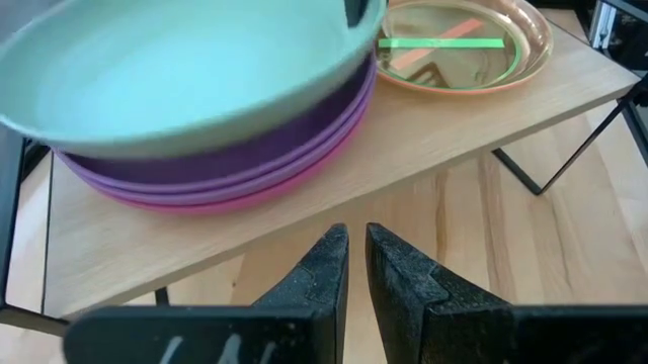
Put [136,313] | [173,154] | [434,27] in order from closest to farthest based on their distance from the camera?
[136,313], [173,154], [434,27]

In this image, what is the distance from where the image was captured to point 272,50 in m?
0.218

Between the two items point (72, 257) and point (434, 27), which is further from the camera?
point (434, 27)

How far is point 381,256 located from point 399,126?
148 millimetres

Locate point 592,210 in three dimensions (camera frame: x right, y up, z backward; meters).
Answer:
(0.275, -0.026, -0.335)

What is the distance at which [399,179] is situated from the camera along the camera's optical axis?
0.634 feet

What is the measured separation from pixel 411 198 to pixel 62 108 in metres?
0.299

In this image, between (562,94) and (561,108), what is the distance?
0.050ft

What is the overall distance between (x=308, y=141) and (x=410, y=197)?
0.223 meters

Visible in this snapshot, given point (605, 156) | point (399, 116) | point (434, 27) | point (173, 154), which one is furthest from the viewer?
point (605, 156)

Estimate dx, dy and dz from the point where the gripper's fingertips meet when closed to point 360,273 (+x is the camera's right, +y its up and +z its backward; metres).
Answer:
(0.022, -0.064, -0.200)

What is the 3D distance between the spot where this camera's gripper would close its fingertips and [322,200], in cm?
7.8

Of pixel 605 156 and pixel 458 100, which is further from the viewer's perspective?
pixel 605 156

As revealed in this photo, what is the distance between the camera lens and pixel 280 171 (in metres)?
0.150

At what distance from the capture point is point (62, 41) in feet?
0.649

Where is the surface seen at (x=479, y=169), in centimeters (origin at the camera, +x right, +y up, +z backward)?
(17.4, 1.8, -37.1)

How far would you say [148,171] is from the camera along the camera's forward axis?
15.9 centimetres

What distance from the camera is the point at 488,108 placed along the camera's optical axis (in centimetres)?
22.3

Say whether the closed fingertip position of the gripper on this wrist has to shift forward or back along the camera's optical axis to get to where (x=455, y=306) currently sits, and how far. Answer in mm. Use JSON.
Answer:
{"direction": "back", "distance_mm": 53}

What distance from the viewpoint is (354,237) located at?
33.1cm

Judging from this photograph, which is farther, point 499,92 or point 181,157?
point 499,92

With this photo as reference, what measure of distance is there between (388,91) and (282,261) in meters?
0.186

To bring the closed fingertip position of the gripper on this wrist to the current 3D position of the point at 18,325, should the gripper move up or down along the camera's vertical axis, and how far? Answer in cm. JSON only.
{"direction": "down", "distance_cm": 4.0}

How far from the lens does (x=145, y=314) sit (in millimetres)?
35

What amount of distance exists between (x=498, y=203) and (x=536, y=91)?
0.481 feet

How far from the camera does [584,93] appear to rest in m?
0.229

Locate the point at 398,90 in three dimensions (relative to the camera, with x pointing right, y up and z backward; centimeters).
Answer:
(5.2, 6.8, -23.6)
